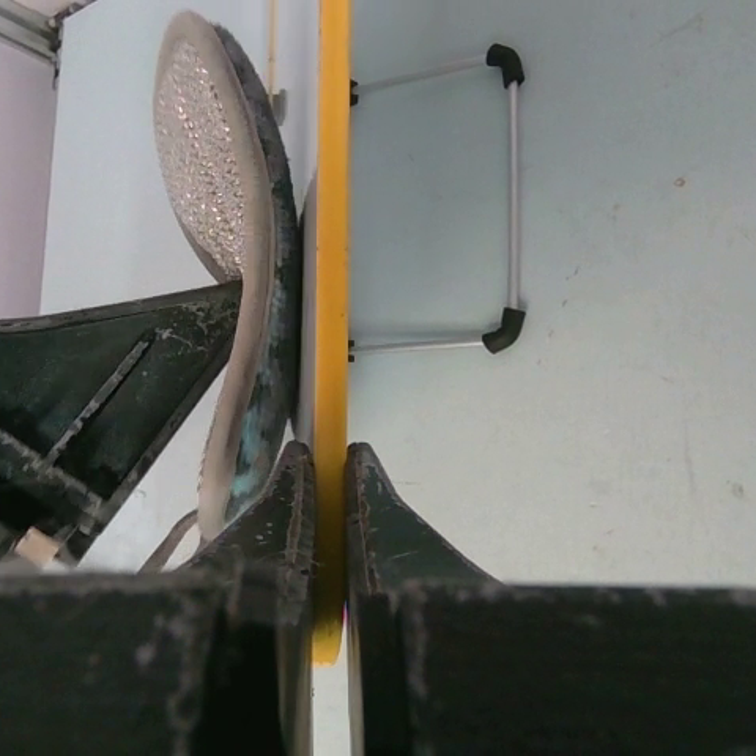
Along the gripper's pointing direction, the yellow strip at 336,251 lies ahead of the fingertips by 2 cm.
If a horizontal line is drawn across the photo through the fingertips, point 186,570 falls below it.
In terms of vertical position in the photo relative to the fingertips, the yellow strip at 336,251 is further up.
